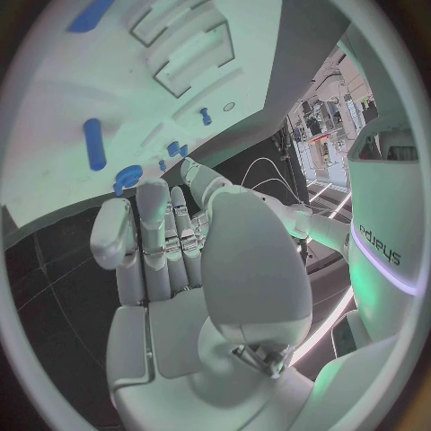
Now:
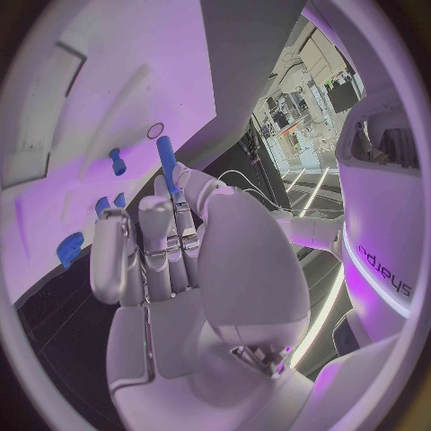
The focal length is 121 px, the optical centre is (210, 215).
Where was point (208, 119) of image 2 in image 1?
[257, 110]
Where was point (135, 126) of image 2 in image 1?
[221, 99]
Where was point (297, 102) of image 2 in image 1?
[332, 113]
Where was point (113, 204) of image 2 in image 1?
[179, 150]
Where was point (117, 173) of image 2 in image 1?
[205, 124]
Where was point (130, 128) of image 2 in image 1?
[218, 99]
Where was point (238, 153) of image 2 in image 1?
[270, 147]
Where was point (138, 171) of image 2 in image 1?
[203, 132]
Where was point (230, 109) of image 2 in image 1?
[273, 106]
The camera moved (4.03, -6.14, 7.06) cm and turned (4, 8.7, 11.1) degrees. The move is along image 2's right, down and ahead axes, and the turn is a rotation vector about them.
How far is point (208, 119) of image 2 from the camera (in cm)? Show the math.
Same point in image 1: (257, 110)
Lens distortion: too large to triangulate
Estimated depth ≈ 20.0 cm
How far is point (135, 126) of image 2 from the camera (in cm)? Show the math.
Same point in image 1: (221, 99)
Lens distortion: too large to triangulate
Estimated depth ≈ 9.5 cm
